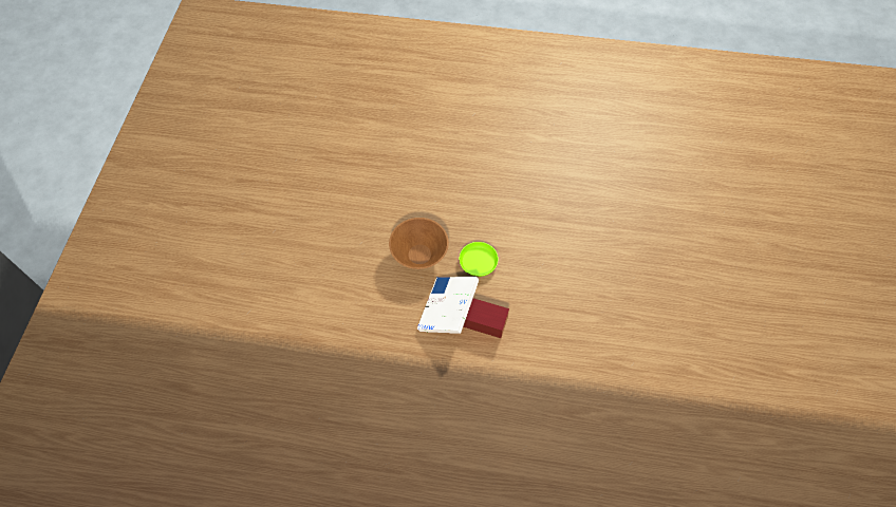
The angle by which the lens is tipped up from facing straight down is 29°.
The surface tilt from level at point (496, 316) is 0°.
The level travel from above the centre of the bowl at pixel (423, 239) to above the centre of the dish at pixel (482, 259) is 104 millimetres.
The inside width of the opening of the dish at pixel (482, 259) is 66 millimetres.
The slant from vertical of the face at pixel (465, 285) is 59°.
